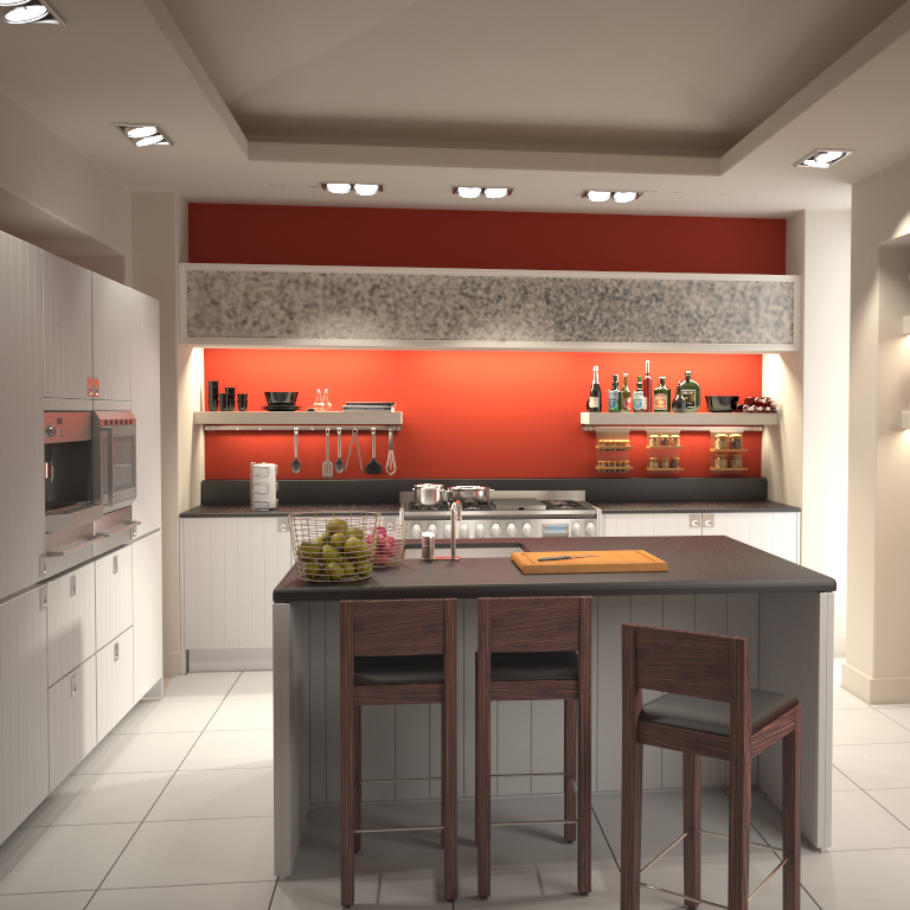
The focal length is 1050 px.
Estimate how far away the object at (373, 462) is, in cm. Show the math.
Edge pixels: (371, 428), (379, 474)
Real size ≈ 33.1 cm
Apparent size = √((379 − 371)² + (474 − 428)²) = 47 px
Distance from the camera = focal length × real size / apparent size = 1050 × 33.1 / 47 = 739.5 cm
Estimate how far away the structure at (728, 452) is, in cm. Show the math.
Edge pixels: (728, 427), (728, 472)
Real size ≈ 33.0 cm
Apparent size = 472 − 427 = 45 px
Distance from the camera = focal length × real size / apparent size = 1050 × 33.0 / 45 = 770.0 cm
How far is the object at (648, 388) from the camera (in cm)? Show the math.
Edge pixels: (647, 360), (647, 411)
Real size ≈ 37.1 cm
Apparent size = 411 − 360 = 51 px
Distance from the camera = focal length × real size / apparent size = 1050 × 37.1 / 51 = 763.8 cm
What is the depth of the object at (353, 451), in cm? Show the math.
Edge pixels: (356, 428), (357, 465)
Real size ≈ 26.6 cm
Apparent size = √((357 − 356)² + (465 − 428)²) = 37 px
Distance from the camera = focal length × real size / apparent size = 1050 × 26.6 / 37 = 754.9 cm
